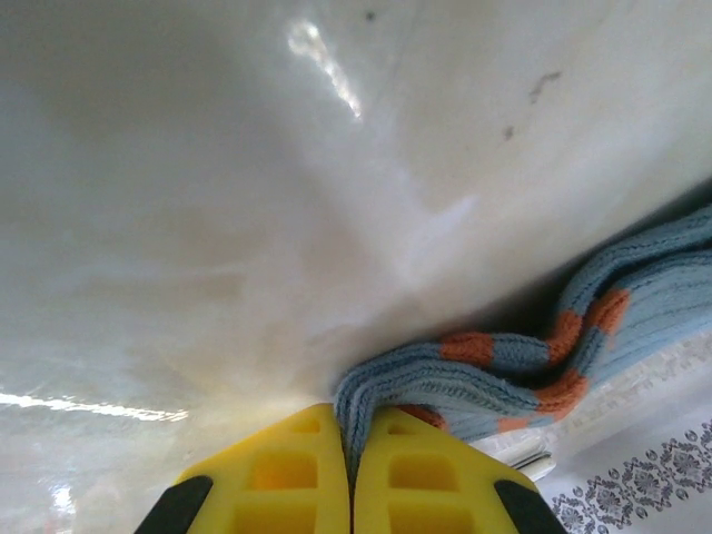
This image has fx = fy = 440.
Input: I'd like the distance from the camera to pixel column 275, row 377. (Unit: inches) Just the number.
Output: 3.0
Input: Give me the direct distance from pixel column 597, row 72 to pixel column 438, row 334. (Unit: inches) Just the number.
Output: 2.1
Input: Depth check: is pixel column 318, row 49 in front of pixel column 561, row 257 from the camera's point of view? Return a boolean.
Output: True
